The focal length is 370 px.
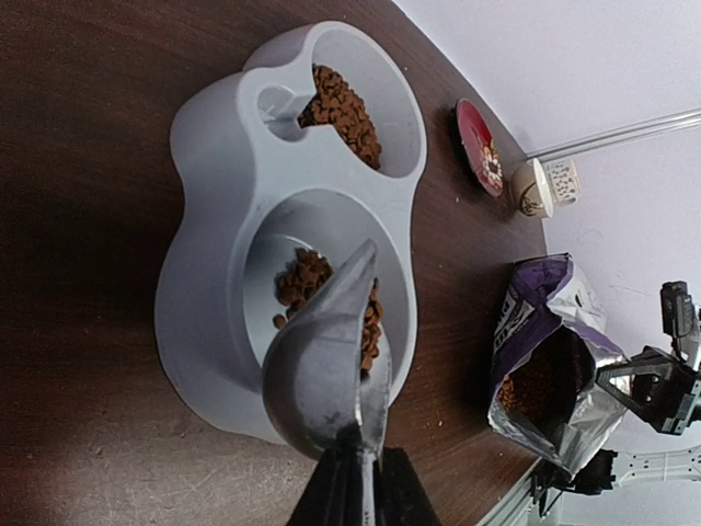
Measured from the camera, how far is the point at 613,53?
1.709 ft

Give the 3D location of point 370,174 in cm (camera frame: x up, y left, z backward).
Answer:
(6.2, -0.7, -22.5)

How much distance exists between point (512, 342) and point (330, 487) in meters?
0.34

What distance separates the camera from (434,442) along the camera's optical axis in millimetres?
327

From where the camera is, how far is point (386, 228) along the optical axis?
228mm

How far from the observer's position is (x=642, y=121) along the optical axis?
0.72 m

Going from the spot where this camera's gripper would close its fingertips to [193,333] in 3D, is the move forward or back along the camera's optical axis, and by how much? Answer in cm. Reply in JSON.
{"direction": "forward", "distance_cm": 5.5}

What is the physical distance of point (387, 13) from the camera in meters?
0.41

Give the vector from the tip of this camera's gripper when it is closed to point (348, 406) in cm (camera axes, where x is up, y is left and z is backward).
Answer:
(1.9, 0.4, 0.2)

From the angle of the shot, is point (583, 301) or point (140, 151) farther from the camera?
point (583, 301)

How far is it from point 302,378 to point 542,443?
375mm

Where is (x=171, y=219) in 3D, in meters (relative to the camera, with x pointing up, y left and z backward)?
(0.028, 0.099, -0.175)

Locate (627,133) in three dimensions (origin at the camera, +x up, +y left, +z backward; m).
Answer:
(0.374, -0.709, -0.755)

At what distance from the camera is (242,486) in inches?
6.99

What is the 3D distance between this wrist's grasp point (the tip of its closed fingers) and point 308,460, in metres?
0.14

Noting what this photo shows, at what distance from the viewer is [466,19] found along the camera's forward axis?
494 millimetres

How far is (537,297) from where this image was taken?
1.251ft

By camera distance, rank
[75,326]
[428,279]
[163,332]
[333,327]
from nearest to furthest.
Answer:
[333,327] < [75,326] < [163,332] < [428,279]

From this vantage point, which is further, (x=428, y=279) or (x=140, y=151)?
(x=428, y=279)

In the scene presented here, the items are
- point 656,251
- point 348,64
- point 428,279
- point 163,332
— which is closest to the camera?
point 163,332

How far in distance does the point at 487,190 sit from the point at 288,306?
389 mm

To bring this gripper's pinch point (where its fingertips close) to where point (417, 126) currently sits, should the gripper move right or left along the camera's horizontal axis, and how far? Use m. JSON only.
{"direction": "right", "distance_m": 0.047}

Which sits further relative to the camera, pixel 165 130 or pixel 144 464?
pixel 165 130

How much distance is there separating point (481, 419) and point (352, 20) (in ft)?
1.60

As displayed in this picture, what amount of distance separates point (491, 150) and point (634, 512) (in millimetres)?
909

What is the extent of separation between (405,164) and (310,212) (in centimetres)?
10.9

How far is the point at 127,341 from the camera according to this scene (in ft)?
0.48
